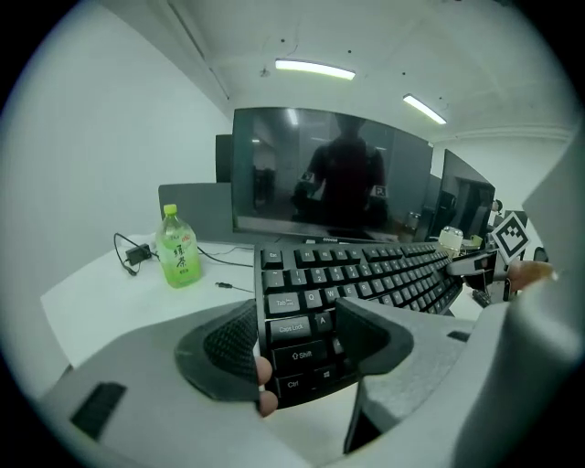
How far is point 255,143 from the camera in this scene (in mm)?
328

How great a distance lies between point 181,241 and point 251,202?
0.696ft

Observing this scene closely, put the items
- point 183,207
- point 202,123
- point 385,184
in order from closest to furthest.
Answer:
1. point 385,184
2. point 183,207
3. point 202,123

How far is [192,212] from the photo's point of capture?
1.628 feet

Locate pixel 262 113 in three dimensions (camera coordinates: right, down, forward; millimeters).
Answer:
(-84, -318, 298)

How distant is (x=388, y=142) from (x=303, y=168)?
10.10 inches

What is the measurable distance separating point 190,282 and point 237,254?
20.2 cm

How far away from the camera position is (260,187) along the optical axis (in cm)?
37.1

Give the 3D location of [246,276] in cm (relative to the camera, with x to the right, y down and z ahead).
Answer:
(-13.8, 12.7, 37.8)

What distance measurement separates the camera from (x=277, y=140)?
0.324 m

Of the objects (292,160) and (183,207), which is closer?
(292,160)

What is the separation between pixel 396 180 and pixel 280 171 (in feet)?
1.119

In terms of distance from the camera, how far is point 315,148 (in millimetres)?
327

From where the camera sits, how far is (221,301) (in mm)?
284

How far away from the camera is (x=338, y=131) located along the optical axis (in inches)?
12.08

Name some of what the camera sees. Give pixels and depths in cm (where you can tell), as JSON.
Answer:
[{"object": "green drink bottle", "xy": [180, 249], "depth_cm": 26.5}, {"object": "keyboard", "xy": [385, 270]}]

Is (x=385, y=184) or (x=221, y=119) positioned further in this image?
(x=221, y=119)

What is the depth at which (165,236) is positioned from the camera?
0.794 feet
